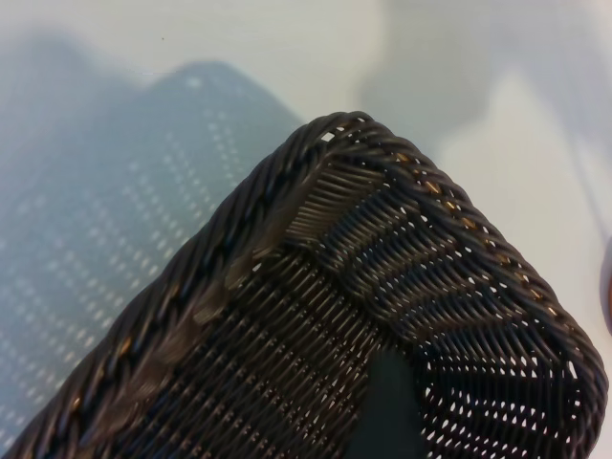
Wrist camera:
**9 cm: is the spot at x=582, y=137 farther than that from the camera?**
yes

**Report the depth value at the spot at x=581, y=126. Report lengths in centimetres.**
22.1 cm

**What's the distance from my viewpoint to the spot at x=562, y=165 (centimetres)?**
21.3 cm

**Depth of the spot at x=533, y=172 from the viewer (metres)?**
0.204 m

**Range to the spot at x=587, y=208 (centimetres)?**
21.9 cm

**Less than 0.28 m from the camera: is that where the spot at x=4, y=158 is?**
yes

